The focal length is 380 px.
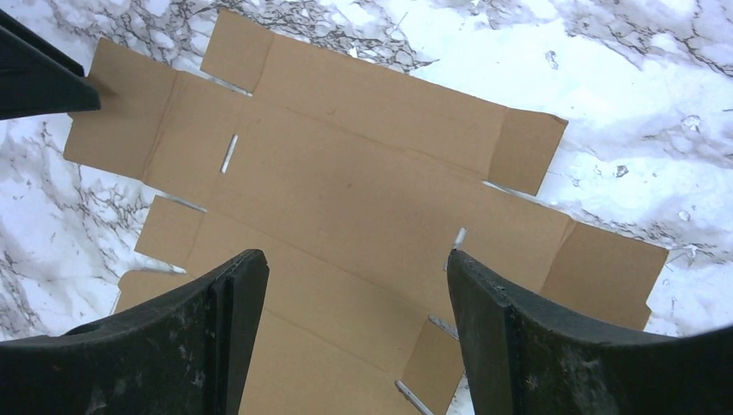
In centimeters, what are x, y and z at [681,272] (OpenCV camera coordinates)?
(17.8, 3.6, 21.1)

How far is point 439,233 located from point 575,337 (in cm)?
18.1

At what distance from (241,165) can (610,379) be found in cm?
26.3

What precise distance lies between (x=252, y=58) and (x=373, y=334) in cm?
21.5

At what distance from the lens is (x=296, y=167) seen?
26.5 centimetres

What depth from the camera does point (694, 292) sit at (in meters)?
0.210

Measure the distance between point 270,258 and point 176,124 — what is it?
0.130 m

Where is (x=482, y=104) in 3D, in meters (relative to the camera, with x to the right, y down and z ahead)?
(0.072, -0.067, 0.238)

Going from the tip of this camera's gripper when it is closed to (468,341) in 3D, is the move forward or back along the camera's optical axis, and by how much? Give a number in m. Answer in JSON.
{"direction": "back", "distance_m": 0.032}

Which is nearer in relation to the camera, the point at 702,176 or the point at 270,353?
the point at 702,176

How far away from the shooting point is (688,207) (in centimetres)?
21.1

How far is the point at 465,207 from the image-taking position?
0.783ft

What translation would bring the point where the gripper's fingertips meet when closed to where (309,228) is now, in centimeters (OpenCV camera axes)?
(-3.6, -0.6, 11.3)

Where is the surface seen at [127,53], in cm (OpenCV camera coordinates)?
(-19.5, -12.6, 30.0)

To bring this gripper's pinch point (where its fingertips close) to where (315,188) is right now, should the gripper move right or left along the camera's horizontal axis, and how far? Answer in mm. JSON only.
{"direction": "left", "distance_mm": 32}

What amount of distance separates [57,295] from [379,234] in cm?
28.2

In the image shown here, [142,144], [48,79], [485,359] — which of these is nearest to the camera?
[485,359]

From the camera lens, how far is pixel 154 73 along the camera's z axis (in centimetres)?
29.4

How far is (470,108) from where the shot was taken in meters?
0.239

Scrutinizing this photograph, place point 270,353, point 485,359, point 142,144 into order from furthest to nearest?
point 142,144 → point 270,353 → point 485,359

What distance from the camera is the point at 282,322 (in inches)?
10.44

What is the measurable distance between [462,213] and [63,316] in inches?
13.12

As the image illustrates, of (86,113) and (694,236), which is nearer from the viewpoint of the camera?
(694,236)

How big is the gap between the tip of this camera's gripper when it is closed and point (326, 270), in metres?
0.114

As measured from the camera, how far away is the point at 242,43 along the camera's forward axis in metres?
0.277

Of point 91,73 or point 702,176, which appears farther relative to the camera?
point 91,73

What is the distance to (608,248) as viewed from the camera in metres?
0.217
